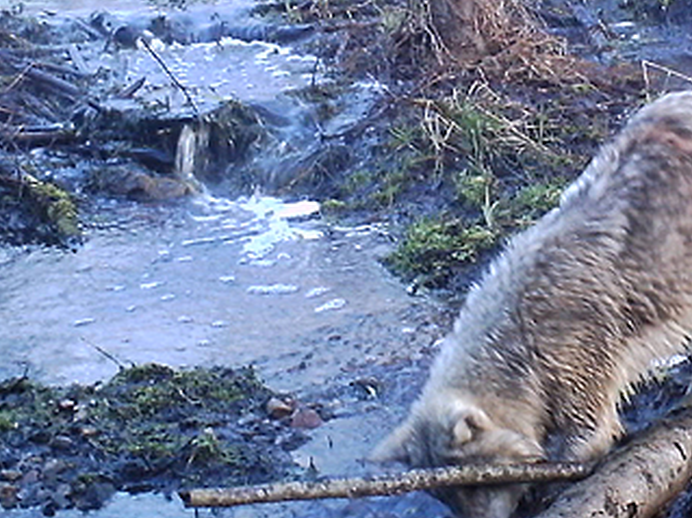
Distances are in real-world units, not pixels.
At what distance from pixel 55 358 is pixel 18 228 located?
244 centimetres

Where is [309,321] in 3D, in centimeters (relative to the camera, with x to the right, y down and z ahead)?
(-21, 36, 808)

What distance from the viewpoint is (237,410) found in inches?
272

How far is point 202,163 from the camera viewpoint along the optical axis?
11.4 meters

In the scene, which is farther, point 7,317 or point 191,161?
point 191,161

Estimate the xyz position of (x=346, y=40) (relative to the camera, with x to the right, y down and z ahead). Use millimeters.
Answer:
(1, -2044, 13107)

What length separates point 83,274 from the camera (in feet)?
30.0

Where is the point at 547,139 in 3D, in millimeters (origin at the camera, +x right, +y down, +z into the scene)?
(1396, -827, 9641)

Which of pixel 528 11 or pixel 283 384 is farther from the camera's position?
pixel 528 11

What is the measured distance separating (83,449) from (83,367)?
1125 mm

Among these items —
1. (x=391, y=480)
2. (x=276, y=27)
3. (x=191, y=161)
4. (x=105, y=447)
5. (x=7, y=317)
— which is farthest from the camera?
(x=276, y=27)

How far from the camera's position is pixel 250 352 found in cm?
773

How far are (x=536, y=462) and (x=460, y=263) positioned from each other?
3.26 m

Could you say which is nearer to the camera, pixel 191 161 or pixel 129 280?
pixel 129 280

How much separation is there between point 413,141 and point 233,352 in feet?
9.84

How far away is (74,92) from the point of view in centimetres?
1273

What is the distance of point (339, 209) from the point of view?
32.4ft

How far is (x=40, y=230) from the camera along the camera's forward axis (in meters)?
10.0

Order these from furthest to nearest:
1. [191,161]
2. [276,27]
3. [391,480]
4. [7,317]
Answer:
[276,27] → [191,161] → [7,317] → [391,480]

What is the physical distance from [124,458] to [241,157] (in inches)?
201

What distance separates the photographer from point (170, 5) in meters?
16.2

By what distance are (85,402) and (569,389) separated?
275cm

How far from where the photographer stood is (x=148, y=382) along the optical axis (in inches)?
285
